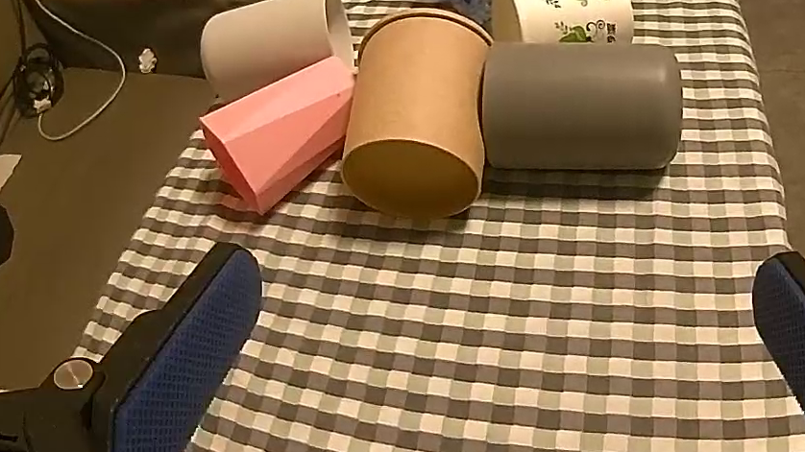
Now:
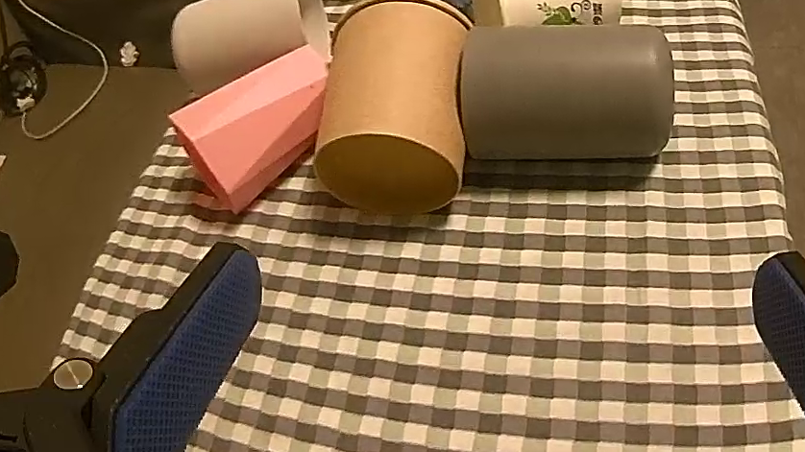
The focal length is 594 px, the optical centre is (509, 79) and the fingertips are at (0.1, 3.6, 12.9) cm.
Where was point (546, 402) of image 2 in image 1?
[556, 395]
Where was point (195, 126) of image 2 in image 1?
[224, 129]
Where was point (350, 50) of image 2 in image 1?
[375, 62]
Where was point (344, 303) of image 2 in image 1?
[365, 301]
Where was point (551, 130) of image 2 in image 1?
[566, 142]
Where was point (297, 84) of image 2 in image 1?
[324, 93]
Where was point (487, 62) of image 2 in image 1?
[507, 76]
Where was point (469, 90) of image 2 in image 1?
[489, 102]
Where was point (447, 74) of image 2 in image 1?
[469, 86]
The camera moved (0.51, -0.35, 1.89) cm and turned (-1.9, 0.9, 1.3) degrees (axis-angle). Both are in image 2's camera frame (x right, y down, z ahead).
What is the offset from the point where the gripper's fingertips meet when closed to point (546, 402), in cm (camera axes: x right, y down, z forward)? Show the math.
Same point in image 1: (556, 395)
Lens distortion: noticeable, but triangulation still works here
Corrected for the turn = (556, 395) rotated by (1.9, -0.9, -1.3) degrees = (553, 369)
Parallax in y = 369 - 402 = -33 px
Pixels from centre = 369 - 79 = 290 px
Depth = (focal length * move down - pixels from centre * move ahead) / parallax = (594 * (-0.35) - 290 * 1.89) / (-33) = (-207.9 - 548.1) / (-33) = -756 / (-33) = 22.9 cm
Right of the camera ≈ 1.6 cm
Down from the camera ≈ 14.0 cm
Offset = (right, down, depth) - fingertips = (1.6, 14.0, 22.9) - (0.1, 3.6, 12.9) = (1.5, 10.4, 10.0) cm
Is that point where the fingertips would close? no
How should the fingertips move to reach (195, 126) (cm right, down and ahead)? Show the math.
Same point in image 1: (224, 129)
Lens distortion: too large to triangulate
Estimated depth ≈ 28.7 cm
Right of the camera ≈ -16.9 cm
Down from the camera ≈ 2.5 cm
Offset = (right, down, depth) - fingertips = (-16.9, 2.5, 28.7) - (0.1, 3.6, 12.9) = (-17.0, -1.1, 15.8) cm
Is that point where the fingertips would close? no
